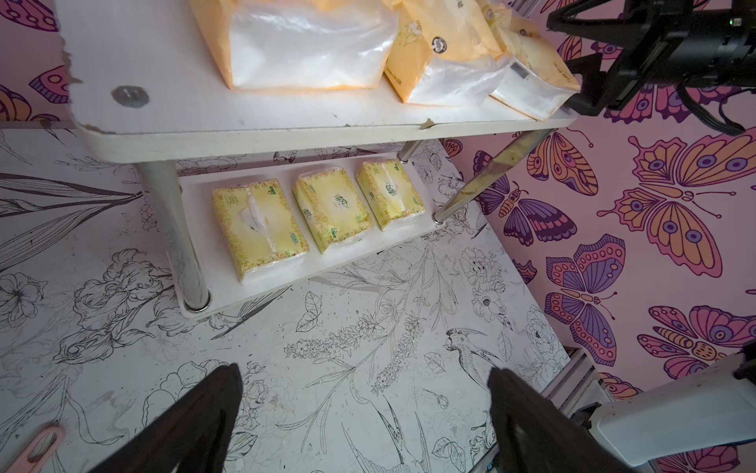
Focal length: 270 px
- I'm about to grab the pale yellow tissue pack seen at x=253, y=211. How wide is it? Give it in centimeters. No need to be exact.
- 9 cm
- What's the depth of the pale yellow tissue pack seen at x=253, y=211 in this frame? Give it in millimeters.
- 361 mm
